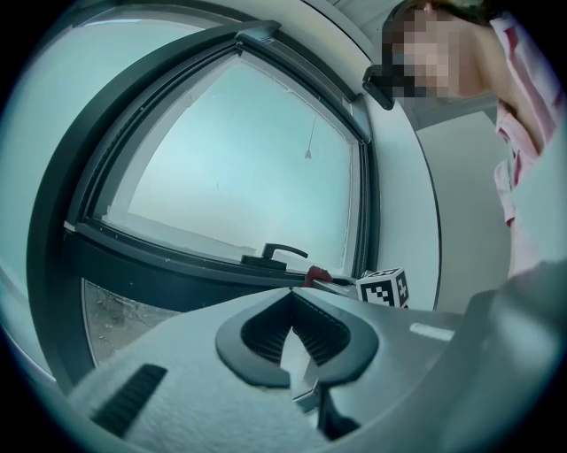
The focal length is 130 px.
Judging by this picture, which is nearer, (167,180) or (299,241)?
(167,180)

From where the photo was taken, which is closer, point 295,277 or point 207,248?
point 207,248

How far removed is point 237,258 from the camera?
299 millimetres

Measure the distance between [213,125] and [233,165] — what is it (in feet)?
0.45

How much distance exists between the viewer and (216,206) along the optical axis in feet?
0.95

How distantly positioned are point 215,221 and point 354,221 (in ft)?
1.80

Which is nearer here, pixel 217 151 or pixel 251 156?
pixel 217 151

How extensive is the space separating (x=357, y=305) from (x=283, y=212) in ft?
1.09

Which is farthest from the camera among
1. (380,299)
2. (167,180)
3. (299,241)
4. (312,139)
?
(312,139)

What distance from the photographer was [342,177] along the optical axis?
1.945 feet

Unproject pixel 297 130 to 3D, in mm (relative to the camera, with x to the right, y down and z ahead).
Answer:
(43, -364, 455)

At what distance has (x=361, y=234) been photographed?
52.4 cm

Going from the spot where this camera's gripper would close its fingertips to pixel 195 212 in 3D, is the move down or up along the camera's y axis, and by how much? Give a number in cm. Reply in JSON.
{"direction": "up", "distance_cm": 7.9}

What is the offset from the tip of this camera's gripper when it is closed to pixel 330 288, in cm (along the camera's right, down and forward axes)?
(8.5, 8.2, 14.6)

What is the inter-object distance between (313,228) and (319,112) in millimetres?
580

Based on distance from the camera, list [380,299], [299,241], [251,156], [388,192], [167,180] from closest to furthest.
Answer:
[380,299] < [167,180] < [251,156] < [299,241] < [388,192]

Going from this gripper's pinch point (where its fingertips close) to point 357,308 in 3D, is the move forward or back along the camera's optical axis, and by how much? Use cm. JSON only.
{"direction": "back", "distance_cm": 4.0}

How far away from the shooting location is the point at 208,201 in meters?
0.28

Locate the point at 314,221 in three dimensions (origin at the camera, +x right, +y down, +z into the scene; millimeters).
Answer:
(101, -10, 463)

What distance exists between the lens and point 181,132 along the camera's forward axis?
0.795ft

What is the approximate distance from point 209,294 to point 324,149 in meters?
0.65

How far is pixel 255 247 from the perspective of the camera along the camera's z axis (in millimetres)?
333

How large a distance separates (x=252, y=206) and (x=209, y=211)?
105 millimetres

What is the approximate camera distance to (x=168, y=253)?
0.18 meters

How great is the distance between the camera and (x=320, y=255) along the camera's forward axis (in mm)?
467

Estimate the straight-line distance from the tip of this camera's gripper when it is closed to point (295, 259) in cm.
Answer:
29.8

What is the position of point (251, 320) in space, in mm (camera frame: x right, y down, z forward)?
(-20, 54, 64)
